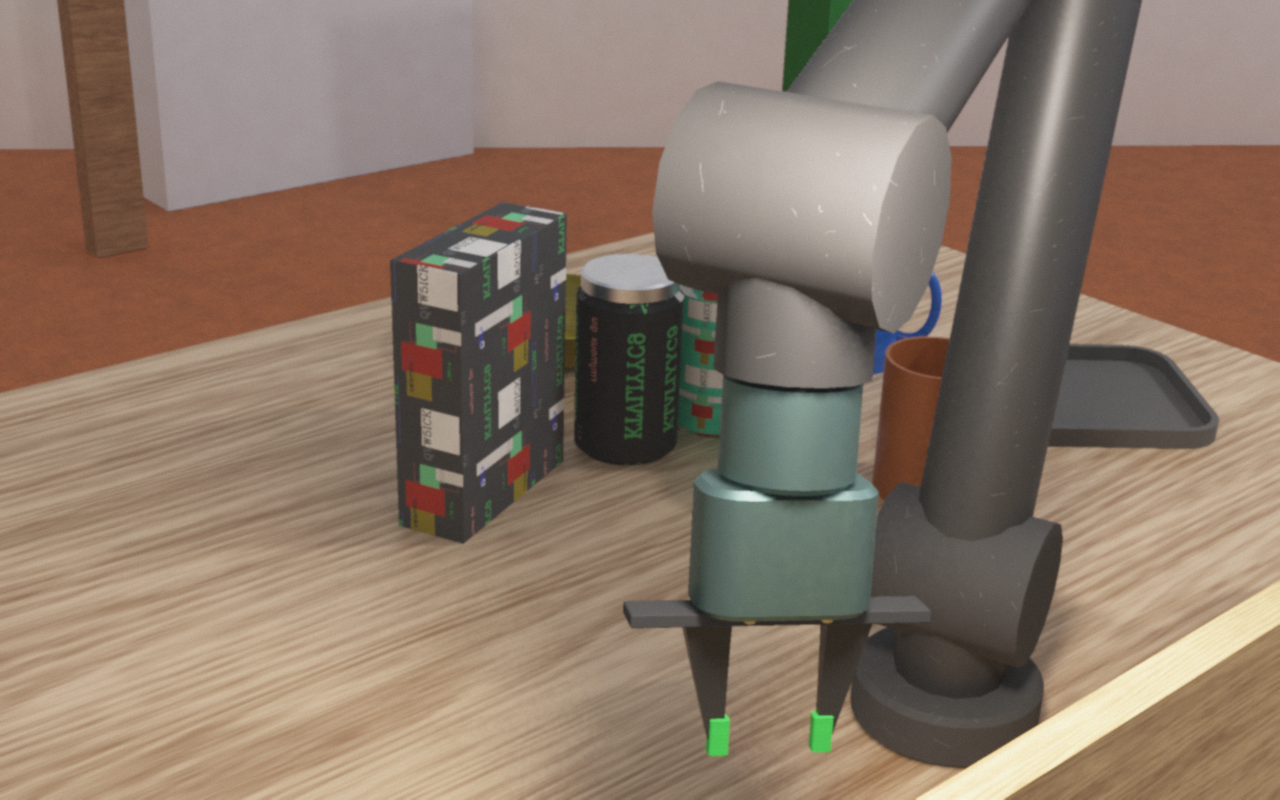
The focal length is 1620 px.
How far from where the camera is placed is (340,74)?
4.033 m

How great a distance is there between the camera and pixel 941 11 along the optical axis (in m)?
0.687

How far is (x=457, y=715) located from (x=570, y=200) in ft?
10.290

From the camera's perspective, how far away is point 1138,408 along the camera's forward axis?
4.672 feet

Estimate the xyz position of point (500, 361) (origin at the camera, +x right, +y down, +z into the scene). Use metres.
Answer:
(-0.101, -0.028, 1.165)

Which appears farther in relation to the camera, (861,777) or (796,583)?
(861,777)

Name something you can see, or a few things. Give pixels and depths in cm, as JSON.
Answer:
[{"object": "jar", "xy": [627, 360], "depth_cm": 125.2}]

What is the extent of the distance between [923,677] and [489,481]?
1.233 feet

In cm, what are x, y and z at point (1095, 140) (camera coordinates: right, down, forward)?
(24.8, -14.1, 88.0)

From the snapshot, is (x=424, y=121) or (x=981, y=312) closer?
(x=981, y=312)

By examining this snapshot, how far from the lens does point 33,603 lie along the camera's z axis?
1083 millimetres

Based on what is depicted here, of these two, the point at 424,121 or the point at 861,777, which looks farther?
the point at 424,121

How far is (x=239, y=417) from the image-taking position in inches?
53.35

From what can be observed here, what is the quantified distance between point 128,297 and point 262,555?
235.7 cm

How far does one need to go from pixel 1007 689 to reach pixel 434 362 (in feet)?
1.452

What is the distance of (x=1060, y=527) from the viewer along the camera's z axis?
948 mm

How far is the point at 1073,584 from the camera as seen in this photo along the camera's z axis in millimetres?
1151

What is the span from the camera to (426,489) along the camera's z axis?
1170mm
